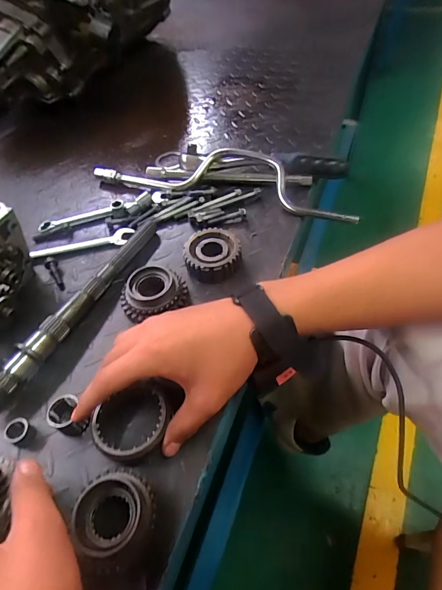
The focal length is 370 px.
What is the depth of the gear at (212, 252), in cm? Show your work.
Edges: (183, 255), (241, 255)
True size parallel to the image plane ≈ 7.3 cm
Apparent size = 241 - 183 = 58 px
Depth = focal length × true size / apparent size = 370 × 7.3 / 58 = 46.6 cm
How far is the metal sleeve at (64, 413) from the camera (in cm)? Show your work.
Edges: (46, 420), (88, 420)
True size parallel to the image plane ≈ 3.9 cm
Apparent size = 88 - 46 = 42 px
Depth = focal length × true size / apparent size = 370 × 3.9 / 42 = 34.4 cm
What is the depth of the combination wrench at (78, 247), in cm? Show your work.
Edges: (30, 257), (134, 231)
True size parallel to the image plane ≈ 14.7 cm
Apparent size = √((134 - 30)² + (257 - 231)²) = 107 px
Depth = focal length × true size / apparent size = 370 × 14.7 / 107 = 50.8 cm
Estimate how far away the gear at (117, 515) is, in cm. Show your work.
Edges: (109, 471), (108, 573)
True size parallel to the image plane ≈ 7.9 cm
Apparent size = √((109 - 108)² + (573 - 471)²) = 102 px
Depth = focal length × true size / apparent size = 370 × 7.9 / 102 = 28.7 cm
